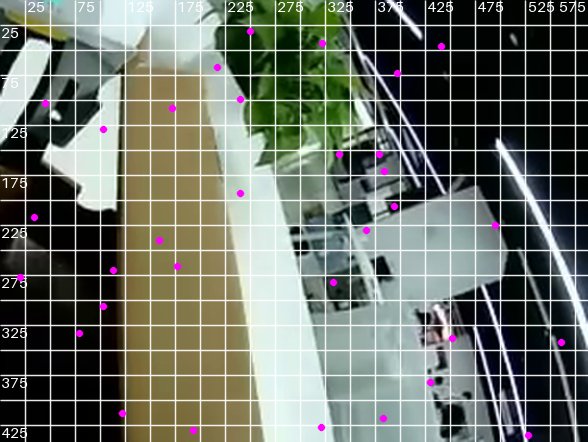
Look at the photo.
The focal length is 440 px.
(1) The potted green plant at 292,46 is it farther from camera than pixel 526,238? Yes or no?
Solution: no
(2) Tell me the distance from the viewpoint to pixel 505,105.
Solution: 3876 mm
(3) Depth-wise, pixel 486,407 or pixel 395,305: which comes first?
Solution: pixel 395,305
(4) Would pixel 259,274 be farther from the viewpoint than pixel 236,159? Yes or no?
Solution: no
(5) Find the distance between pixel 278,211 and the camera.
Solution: 1198 mm
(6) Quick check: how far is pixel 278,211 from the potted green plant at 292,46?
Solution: 596 mm
